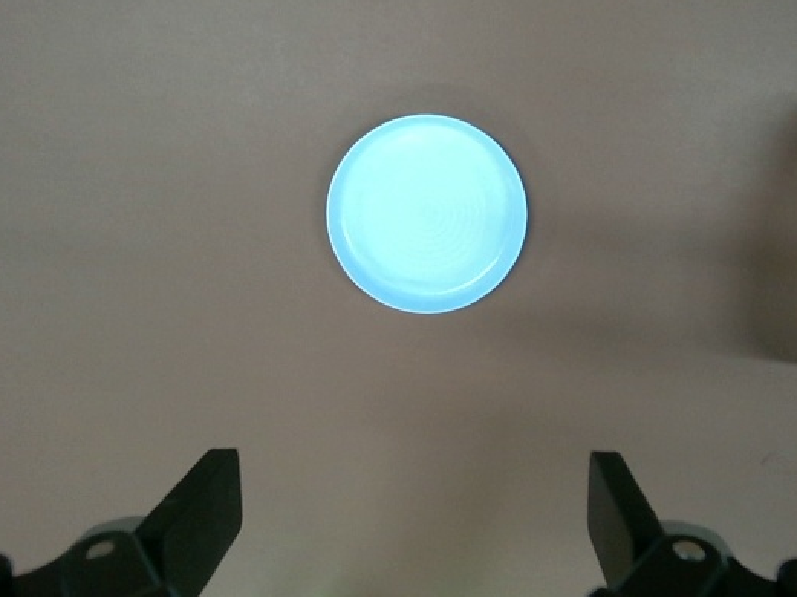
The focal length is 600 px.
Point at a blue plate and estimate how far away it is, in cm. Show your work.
Position in the image: (427, 213)
Edges: (326, 214), (528, 214)
Apparent span = 528 - 326 = 202 px
Actual span ≈ 18.8 cm
Distance from the camera = focal length · actual span / apparent span = 600 · 18.8 / 202 = 55.8 cm
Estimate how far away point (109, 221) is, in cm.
57.3
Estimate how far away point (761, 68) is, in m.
0.537
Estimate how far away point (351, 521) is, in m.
0.641
